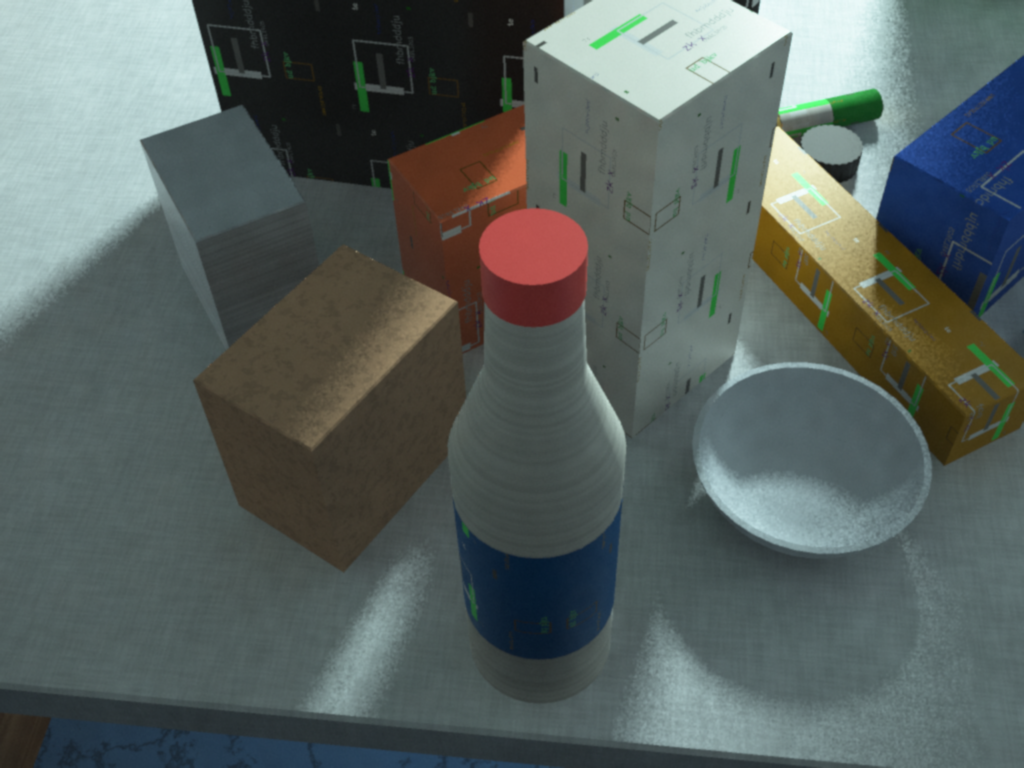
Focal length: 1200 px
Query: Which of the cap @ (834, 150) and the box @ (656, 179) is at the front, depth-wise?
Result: box
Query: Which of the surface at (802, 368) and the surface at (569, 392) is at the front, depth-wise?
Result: surface at (569, 392)
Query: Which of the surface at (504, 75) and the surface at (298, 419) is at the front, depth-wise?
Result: surface at (298, 419)
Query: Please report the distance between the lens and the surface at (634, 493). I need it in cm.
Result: 55.4
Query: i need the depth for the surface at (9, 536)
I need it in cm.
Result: 54.8
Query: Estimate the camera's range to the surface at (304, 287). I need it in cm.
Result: 51.3
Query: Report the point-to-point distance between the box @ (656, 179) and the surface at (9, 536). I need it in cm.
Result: 33.5
